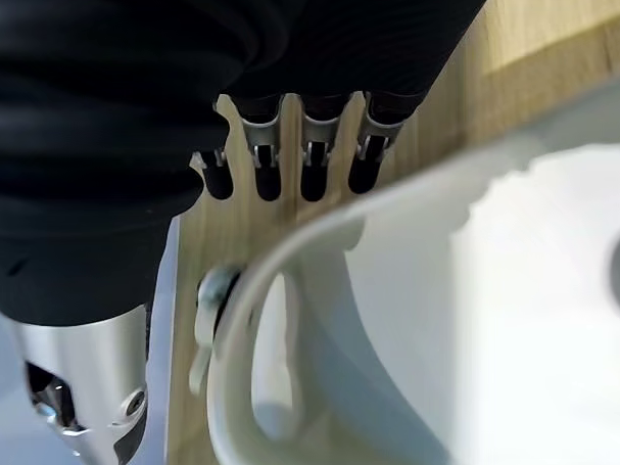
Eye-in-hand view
Taking 5 inches as the threshold, is the spot at pixel [522, 91] beyond it from the camera? Yes.
If I'm looking through this camera, how far away is the spot at pixel [468, 355]? [inches] Just the number. 5.2
From this vantage point, how far off is the spot at pixel [320, 419]? [inches] Just the number. 5.6
What's the distance to the spot at pixel [134, 375] from the camera position? [inches] Just the number. 3.2
Distance from the spot at pixel [575, 305] to the spot at pixel [486, 70]? [inches] Just the number. 4.3
Tell me how far into the scene the spot at pixel [486, 70] sits, measured from the camera. [inches] Just the number. 6.3
